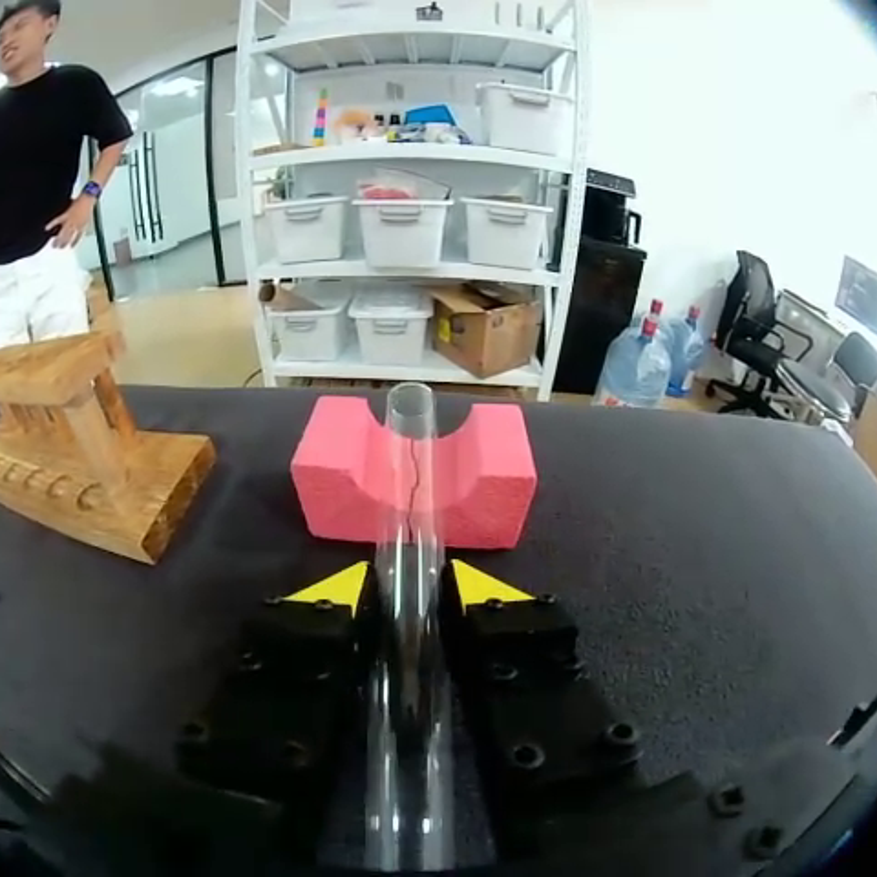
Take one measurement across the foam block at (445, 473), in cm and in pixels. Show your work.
Actual size: about 7.9 cm
Edge pixels: (290, 467), (535, 478)
Size in pixels = sqrt((535 - 290)^2 + (478 - 467)^2) = 245 px
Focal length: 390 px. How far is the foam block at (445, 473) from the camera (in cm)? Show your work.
Depth = focal length * actual size / size in pixels = 390 * 7.9 / 245 = 12.6 cm
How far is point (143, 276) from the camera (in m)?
3.102
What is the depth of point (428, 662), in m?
0.090
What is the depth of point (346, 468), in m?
0.121
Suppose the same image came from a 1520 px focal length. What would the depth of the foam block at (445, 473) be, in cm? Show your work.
Depth = focal length * actual size / size in pixels = 1520 * 7.9 / 245 = 49.0 cm
